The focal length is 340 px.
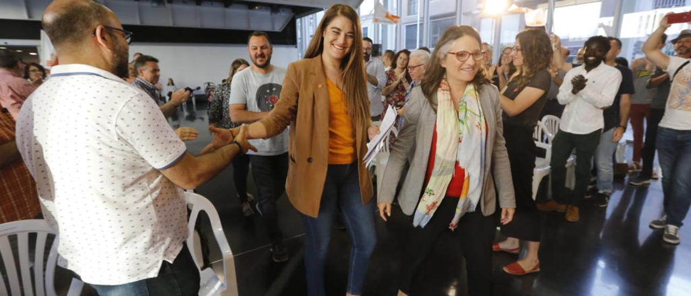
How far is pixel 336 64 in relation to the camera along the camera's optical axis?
163 cm

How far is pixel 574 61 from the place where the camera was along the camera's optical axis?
5242mm

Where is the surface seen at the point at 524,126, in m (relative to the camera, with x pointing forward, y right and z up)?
(2.08, 1.11, 0.13)

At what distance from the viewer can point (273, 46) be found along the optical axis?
13.8m

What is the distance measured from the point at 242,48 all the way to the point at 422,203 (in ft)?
49.2

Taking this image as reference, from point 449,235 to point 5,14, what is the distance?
14069 millimetres

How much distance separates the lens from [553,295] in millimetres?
2166

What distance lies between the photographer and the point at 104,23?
92cm

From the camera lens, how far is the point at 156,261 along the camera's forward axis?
3.44ft

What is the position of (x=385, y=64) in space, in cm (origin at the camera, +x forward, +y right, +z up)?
(604, 72, 149)

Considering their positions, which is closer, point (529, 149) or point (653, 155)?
point (529, 149)

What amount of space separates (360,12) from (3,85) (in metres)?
7.52

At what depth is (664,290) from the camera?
221 cm

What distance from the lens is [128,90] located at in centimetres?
89

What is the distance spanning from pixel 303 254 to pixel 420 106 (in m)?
1.67

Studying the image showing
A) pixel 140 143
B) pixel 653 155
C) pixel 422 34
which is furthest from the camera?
pixel 422 34

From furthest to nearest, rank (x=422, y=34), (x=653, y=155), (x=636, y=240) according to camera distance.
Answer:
(x=422, y=34), (x=653, y=155), (x=636, y=240)

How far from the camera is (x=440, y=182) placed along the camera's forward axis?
158 centimetres

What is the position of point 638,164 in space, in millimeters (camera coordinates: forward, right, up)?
(4621, 4016, -225)

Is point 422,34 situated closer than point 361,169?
No

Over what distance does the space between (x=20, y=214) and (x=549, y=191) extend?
4.17 m

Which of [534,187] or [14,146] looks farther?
[534,187]

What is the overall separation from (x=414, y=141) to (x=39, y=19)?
562 inches
